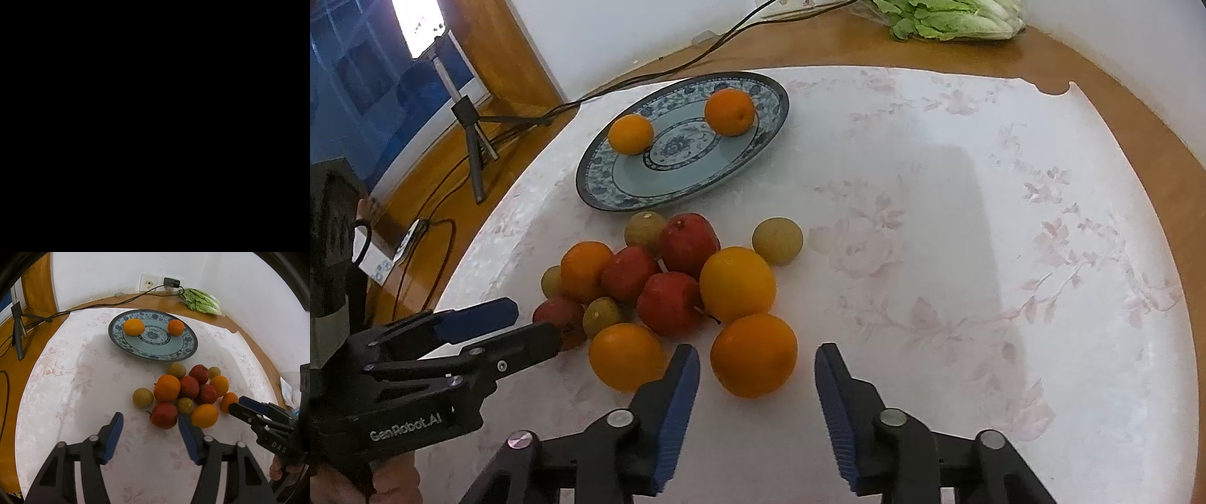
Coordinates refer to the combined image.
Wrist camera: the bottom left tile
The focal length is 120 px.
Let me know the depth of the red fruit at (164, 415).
4.7 inches

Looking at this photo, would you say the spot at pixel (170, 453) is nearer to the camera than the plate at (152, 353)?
yes

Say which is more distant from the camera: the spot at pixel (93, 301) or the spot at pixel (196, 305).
the spot at pixel (196, 305)

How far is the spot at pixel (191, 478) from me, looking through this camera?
4.3 inches

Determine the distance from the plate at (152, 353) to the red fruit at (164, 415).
4.4 inches

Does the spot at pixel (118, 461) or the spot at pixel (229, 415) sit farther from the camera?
the spot at pixel (229, 415)

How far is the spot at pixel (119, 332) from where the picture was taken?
8.1 inches

